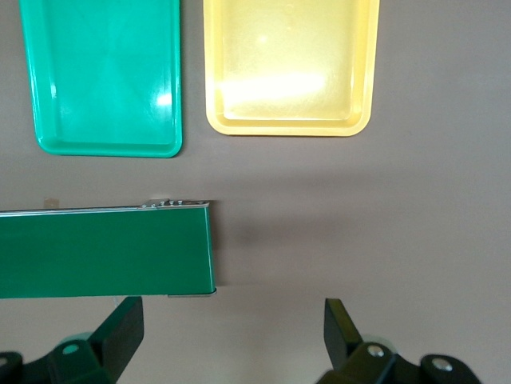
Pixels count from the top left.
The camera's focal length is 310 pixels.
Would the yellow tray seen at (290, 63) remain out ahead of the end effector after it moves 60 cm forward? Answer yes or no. No
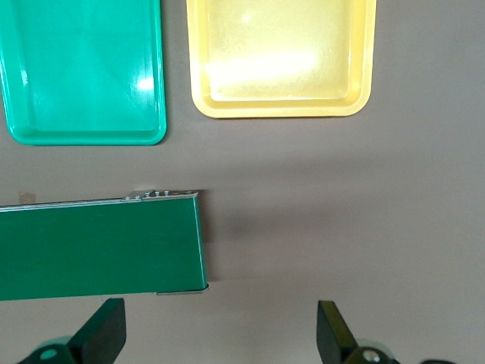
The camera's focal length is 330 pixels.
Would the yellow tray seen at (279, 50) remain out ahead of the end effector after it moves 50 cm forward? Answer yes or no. No
